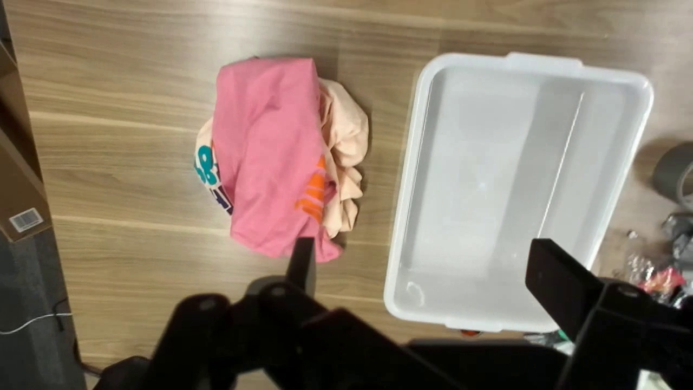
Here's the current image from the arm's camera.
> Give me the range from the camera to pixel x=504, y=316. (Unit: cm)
58.3 centimetres
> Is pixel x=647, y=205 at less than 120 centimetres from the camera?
Yes
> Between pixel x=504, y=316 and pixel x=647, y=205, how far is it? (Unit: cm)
27.1 centimetres
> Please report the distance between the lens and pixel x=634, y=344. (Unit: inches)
3.4 inches
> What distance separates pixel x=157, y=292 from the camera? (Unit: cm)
69.2 centimetres
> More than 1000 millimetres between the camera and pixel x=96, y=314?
No
